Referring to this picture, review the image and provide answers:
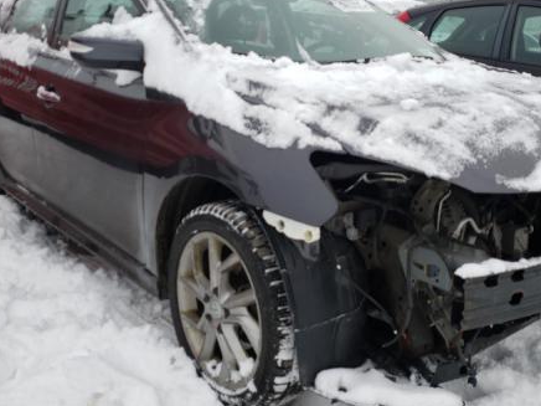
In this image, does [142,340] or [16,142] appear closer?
[142,340]

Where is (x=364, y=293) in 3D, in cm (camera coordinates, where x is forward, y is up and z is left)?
(204, -29, -30)

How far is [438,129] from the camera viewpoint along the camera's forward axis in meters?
1.89

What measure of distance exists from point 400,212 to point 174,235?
965 millimetres

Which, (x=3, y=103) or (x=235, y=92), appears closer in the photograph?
(x=235, y=92)

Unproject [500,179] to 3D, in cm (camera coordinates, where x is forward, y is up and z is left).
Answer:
(176, 7, -66)

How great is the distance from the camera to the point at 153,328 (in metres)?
2.76

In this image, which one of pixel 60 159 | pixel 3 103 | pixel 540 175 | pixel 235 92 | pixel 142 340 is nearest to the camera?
pixel 540 175

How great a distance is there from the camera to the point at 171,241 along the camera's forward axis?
258cm

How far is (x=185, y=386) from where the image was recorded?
7.79 feet

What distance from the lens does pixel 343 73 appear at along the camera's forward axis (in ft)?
7.75

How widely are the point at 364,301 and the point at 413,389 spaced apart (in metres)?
0.31

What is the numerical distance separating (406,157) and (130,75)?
1299mm

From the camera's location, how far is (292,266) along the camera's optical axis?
200cm

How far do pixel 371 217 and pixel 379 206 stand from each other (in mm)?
47

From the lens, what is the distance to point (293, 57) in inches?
99.1

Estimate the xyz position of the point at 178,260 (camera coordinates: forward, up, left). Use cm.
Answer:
(244, -22, 35)

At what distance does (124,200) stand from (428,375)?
145 centimetres

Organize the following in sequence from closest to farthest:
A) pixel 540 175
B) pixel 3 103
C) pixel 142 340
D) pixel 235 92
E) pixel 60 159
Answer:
pixel 540 175
pixel 235 92
pixel 142 340
pixel 60 159
pixel 3 103

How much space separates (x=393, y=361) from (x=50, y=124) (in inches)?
84.2

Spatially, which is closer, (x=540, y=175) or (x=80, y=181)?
(x=540, y=175)

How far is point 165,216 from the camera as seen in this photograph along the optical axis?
8.30 ft

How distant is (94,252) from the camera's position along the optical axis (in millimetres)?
3088
